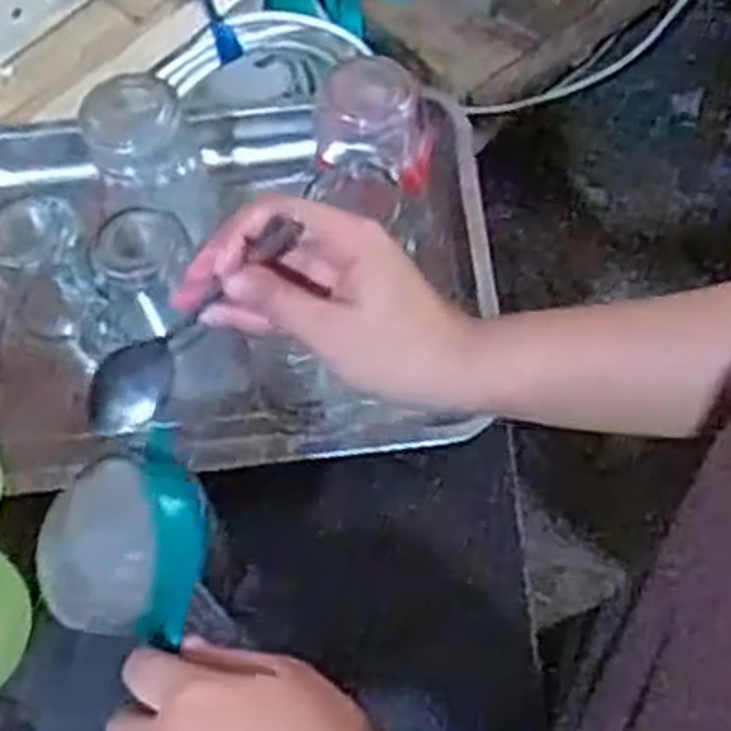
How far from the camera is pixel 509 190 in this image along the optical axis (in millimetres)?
1628

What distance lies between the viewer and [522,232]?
5.390ft

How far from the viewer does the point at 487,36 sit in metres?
1.517

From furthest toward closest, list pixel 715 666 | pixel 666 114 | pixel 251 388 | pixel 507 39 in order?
1. pixel 666 114
2. pixel 507 39
3. pixel 251 388
4. pixel 715 666

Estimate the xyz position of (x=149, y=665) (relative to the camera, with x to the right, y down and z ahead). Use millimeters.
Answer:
(-90, 124, 495)

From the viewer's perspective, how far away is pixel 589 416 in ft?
1.654

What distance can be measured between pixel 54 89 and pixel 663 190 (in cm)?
97.8

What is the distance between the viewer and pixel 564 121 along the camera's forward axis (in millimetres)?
1620

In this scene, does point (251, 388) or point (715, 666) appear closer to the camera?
point (715, 666)

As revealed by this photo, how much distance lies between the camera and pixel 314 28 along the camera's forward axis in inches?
42.51

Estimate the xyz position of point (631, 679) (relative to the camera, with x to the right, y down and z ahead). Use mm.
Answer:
(93, 108, 394)

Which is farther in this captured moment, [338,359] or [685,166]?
[685,166]

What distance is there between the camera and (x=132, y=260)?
720mm

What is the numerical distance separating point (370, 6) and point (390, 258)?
1144 mm

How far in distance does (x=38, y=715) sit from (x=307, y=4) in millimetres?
1120

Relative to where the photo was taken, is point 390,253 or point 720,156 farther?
point 720,156

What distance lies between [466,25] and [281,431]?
96.6 cm

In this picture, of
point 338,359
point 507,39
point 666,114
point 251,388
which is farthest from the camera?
point 666,114

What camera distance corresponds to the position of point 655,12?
157.9 centimetres

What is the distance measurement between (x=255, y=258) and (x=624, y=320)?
0.555 ft

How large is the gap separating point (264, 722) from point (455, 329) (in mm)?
177

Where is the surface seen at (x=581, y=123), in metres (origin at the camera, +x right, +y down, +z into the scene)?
(0.327, -0.367, 1.643)

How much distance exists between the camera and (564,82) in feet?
5.241
